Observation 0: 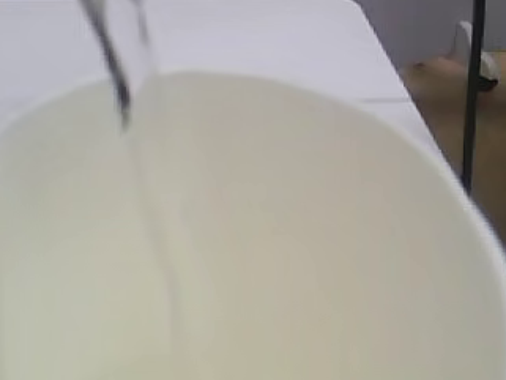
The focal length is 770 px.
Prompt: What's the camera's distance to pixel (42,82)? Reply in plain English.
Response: The estimated depth of pixel (42,82) from the camera is 17.2 inches.

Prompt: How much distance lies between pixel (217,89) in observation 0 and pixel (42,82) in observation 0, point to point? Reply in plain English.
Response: distance from pixel (217,89) in observation 0 to pixel (42,82) in observation 0 is roughly 13.7 inches

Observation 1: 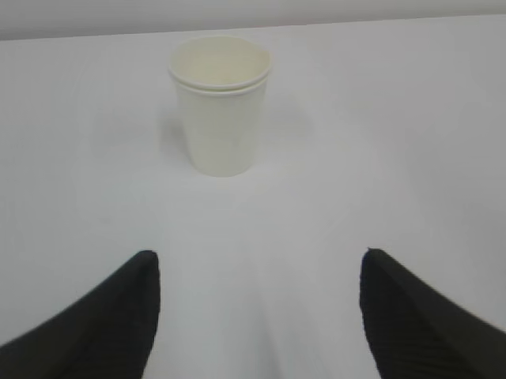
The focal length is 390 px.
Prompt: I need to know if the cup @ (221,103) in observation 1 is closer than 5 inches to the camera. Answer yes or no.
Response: no

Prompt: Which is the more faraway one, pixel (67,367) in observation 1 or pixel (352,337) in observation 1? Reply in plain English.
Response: Comparing pixel (67,367) in observation 1 with pixel (352,337) in observation 1, the object at greater depth is pixel (352,337) in observation 1.

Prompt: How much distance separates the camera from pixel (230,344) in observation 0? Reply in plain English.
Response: From the lens, pixel (230,344) in observation 0 is about 5.4 inches away.

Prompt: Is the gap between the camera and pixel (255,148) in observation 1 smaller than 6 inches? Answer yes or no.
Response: no

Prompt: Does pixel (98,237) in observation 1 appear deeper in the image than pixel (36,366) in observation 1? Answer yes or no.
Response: yes

